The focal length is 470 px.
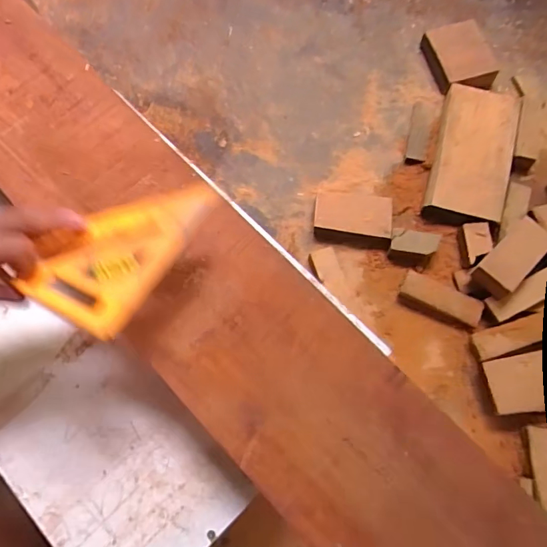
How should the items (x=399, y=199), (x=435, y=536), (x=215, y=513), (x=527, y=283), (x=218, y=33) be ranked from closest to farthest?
(x=435, y=536) < (x=215, y=513) < (x=527, y=283) < (x=399, y=199) < (x=218, y=33)

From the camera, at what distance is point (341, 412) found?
1.506 feet

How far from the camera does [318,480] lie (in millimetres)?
446

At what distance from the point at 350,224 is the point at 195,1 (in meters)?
0.883

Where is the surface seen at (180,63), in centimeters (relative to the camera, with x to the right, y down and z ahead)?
(-27.4, -62.0, 137.2)

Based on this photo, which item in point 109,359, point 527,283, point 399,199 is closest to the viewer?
point 109,359

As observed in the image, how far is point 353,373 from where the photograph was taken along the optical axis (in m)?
0.471

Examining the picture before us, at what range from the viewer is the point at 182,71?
1.319 m

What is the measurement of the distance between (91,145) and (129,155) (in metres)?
0.049

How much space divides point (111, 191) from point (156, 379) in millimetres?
229

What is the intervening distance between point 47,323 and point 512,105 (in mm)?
1171

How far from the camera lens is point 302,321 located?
487mm

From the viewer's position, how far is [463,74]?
47.03 inches

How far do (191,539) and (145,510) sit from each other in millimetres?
58

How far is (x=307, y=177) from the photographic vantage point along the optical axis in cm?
119.8

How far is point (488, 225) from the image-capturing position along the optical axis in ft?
3.526

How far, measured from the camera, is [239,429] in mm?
455

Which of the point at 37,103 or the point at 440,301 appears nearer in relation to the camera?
the point at 37,103

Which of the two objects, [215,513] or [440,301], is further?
[440,301]

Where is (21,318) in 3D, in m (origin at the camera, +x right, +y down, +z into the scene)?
(-0.306, 0.055, 0.564)

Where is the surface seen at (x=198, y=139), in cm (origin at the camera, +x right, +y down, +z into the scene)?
(-20.6, -36.9, 127.8)

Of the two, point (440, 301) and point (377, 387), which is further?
point (440, 301)

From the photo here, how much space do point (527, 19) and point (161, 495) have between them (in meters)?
1.478
